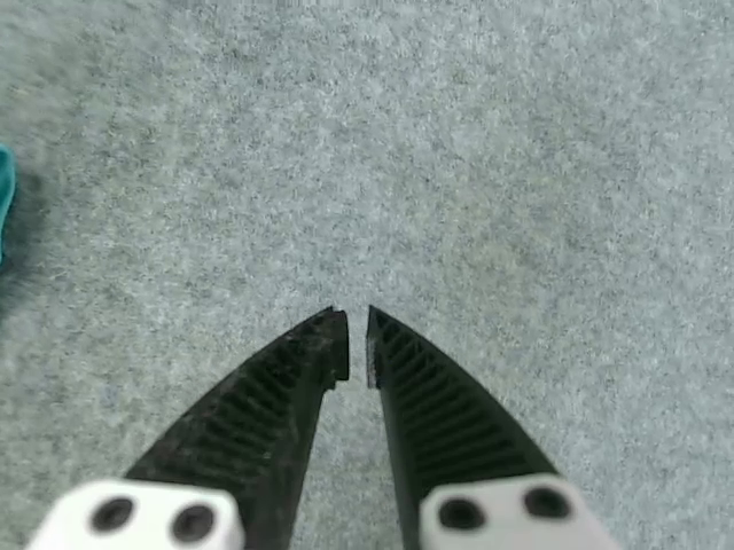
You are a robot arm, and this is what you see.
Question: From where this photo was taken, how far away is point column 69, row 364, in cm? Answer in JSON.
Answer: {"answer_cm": 22.2}

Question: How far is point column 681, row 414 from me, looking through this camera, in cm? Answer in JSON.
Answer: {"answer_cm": 32.2}

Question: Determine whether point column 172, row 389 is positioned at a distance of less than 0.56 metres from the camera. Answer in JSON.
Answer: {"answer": true}

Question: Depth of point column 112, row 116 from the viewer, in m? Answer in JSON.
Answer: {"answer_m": 0.221}

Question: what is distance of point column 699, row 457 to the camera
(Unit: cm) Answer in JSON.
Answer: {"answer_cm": 32.9}

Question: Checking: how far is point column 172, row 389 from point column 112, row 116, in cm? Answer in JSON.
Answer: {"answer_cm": 12.1}

